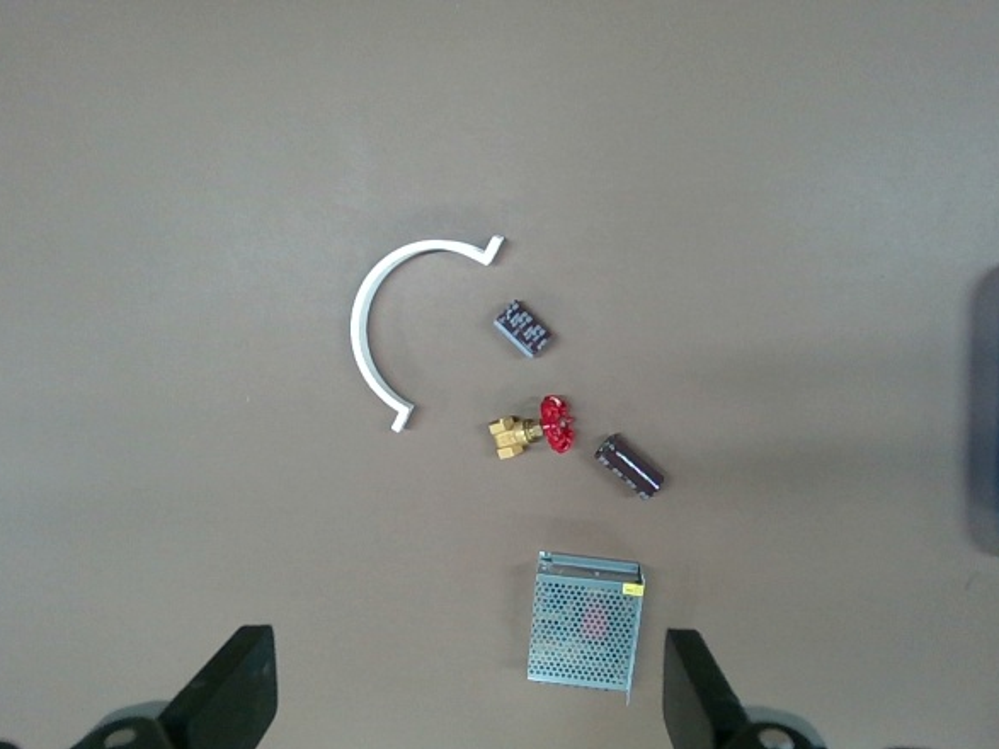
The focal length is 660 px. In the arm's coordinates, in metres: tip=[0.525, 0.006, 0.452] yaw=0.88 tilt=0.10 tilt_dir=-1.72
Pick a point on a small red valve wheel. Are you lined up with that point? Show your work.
Small red valve wheel: pixel (557, 421)
Where the gripper would land: (542, 419)
Gap right in the image ≈ 0.013 m
Gap up in the image ≈ -0.002 m
Image right, in the arm's axes = (cos(yaw), sin(yaw)) = (cos(0.88), sin(0.88)) = (0.637, 0.771)
Image up, in the arm's axes = (-sin(yaw), cos(yaw)) = (-0.771, 0.637)
Move = gap right · image right + gap up · image up = 0.013 · (0.637, 0.771) + (-0.002) · (-0.771, 0.637) = (0.010, 0.009) m
New position = tip + move = (0.525, 0.006) + (0.010, 0.009) = (0.535, 0.015) m
Length of the move = √(0.010² + 0.009²) = 0.013 m
Lined up (within 0.02 m)? 0.013 < 0.02, so yes
